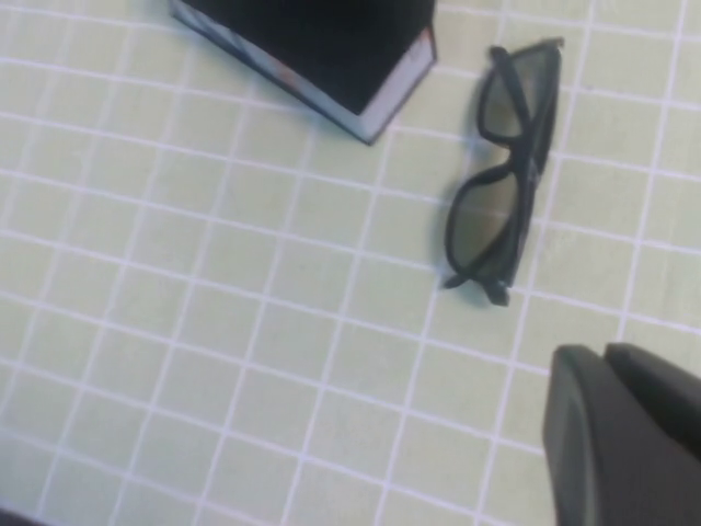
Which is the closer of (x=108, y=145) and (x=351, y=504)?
(x=351, y=504)

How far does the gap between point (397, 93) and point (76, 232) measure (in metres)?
0.23

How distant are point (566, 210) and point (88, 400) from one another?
0.31 meters

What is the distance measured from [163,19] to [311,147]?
5.90 inches

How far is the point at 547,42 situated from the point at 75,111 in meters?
0.32

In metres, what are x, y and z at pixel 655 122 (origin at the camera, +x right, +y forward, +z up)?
(0.172, 0.375, 0.087)

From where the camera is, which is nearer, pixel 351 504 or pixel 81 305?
pixel 351 504

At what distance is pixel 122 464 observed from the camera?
0.40 meters

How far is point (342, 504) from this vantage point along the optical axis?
367 mm

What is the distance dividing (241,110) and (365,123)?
92mm

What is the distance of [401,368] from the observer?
1.235ft

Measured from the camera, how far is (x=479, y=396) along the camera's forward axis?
364mm

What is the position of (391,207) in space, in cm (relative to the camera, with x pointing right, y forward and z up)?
(2.6, 39.9, 4.2)

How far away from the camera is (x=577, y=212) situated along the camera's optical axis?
375 mm

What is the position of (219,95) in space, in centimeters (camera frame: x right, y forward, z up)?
(-8.4, 43.5, 11.8)

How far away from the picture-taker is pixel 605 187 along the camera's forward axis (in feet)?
1.23

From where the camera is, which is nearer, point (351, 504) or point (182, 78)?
point (351, 504)

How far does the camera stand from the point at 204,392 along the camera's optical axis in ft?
1.30

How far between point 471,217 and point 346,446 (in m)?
0.15

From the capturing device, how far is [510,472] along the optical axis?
35.2 centimetres

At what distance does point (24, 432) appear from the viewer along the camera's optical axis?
16.45 inches
